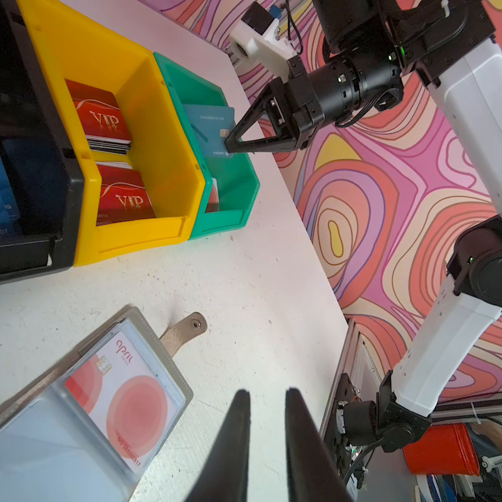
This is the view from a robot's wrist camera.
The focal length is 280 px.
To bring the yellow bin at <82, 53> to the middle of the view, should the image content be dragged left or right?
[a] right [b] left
[a] right
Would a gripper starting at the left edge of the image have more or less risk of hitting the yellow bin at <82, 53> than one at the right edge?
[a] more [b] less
[a] more
